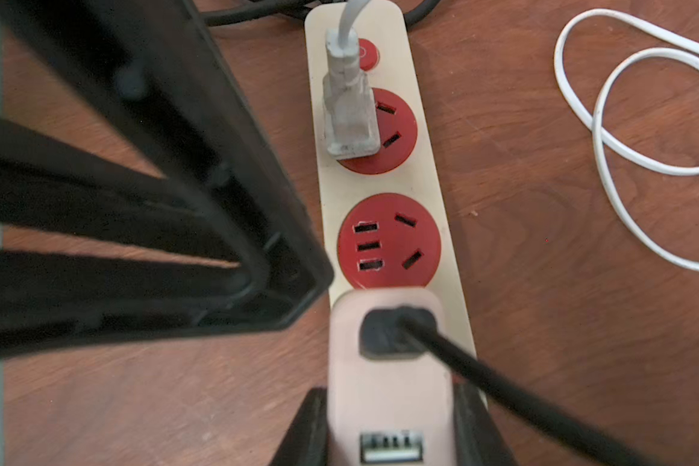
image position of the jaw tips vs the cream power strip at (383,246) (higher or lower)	lower
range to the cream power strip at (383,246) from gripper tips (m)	0.055
